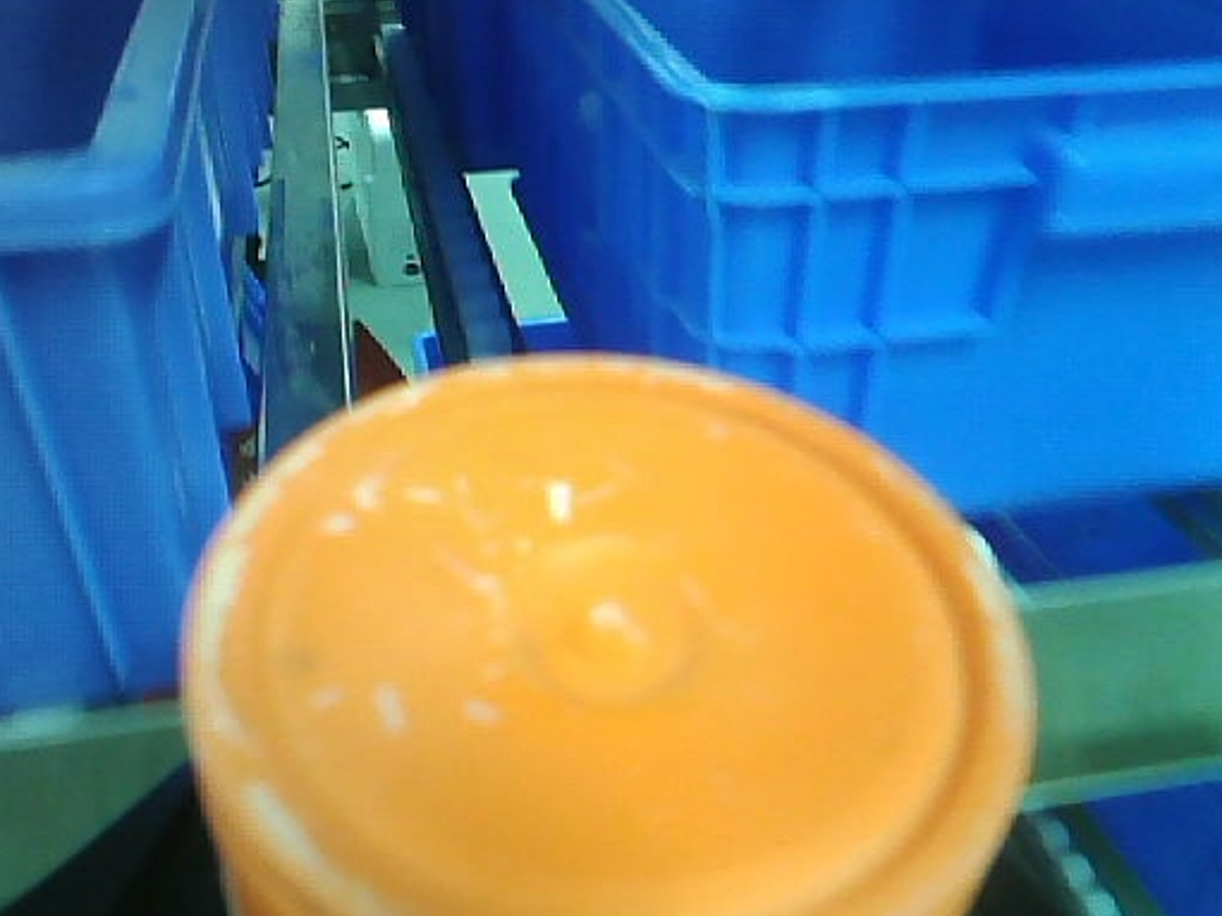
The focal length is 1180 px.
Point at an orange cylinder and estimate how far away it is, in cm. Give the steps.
Pixel: (601, 668)
Edge pixels: (190, 739), (1034, 739)
Apparent size = 1034 - 190 = 844 px
Physical size ~ 5.4 cm
Distance = focal length * physical size / apparent size = 1180 * 5.4 / 844 = 7.5 cm
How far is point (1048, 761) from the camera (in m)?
0.429
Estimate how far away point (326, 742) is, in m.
0.074
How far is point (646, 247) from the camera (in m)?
0.427
